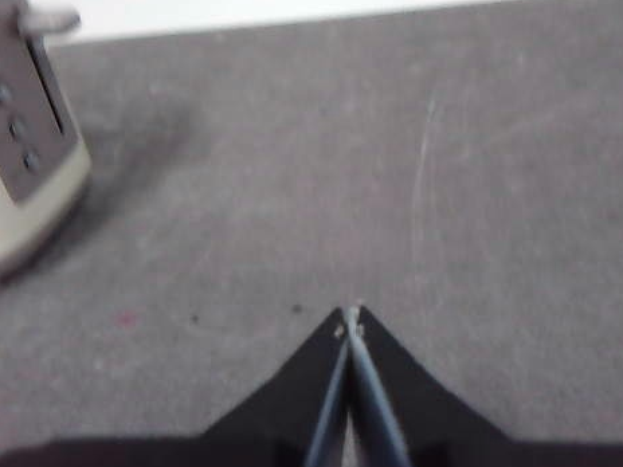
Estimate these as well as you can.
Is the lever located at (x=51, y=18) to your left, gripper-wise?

Yes.

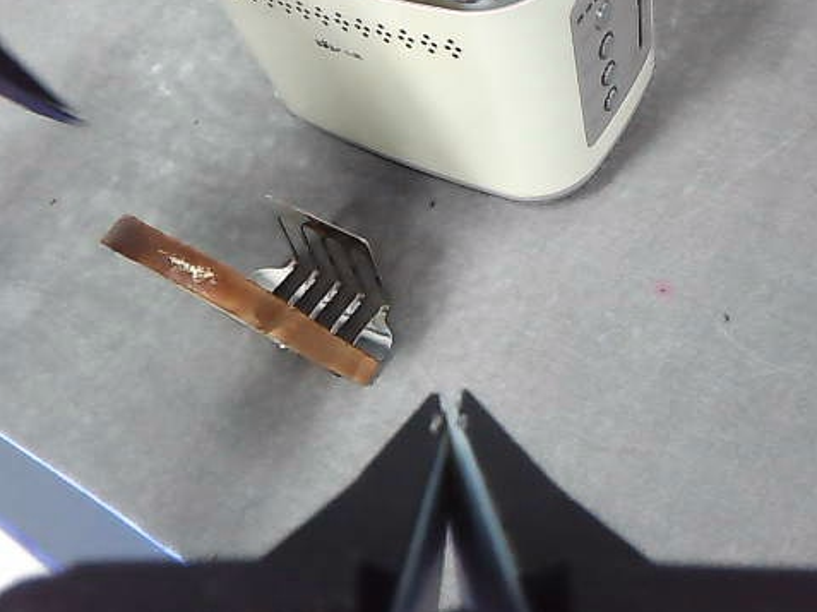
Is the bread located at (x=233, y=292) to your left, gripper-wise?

Yes.

